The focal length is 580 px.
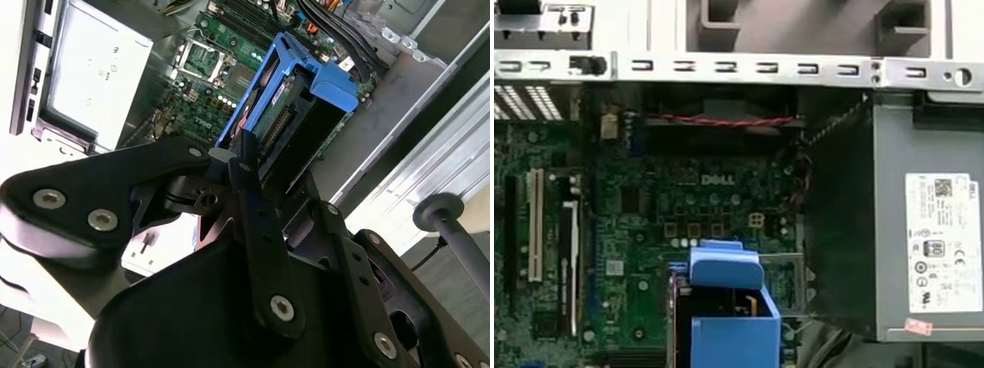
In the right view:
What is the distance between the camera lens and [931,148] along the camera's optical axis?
0.339 m

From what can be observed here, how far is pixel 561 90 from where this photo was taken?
0.361 m

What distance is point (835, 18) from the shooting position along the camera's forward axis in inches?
19.96

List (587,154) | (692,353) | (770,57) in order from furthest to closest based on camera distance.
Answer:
(587,154), (770,57), (692,353)

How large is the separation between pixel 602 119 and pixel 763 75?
16.1cm

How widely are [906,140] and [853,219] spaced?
5.6 centimetres

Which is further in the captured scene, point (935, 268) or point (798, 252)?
point (798, 252)

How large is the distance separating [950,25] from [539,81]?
373 millimetres

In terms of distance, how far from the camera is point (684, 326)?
0.128 meters

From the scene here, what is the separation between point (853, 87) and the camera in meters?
0.322

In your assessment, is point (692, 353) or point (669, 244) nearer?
point (692, 353)

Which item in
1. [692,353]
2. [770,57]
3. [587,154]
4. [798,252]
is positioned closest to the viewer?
[692,353]

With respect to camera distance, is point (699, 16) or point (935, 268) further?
point (699, 16)

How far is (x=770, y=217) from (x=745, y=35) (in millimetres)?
153

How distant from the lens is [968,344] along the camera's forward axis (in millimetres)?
414

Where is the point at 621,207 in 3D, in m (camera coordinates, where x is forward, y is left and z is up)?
(0.445, 0.093, -0.018)

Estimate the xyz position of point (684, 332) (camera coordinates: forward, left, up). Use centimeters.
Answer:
(12.7, 1.3, -3.4)

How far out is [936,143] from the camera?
1.116ft

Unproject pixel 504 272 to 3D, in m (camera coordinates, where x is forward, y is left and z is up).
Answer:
(0.418, 0.178, -0.067)

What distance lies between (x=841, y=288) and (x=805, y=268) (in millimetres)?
65

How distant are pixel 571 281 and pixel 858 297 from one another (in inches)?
7.10

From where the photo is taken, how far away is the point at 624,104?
1.095ft

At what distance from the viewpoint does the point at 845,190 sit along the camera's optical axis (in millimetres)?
377
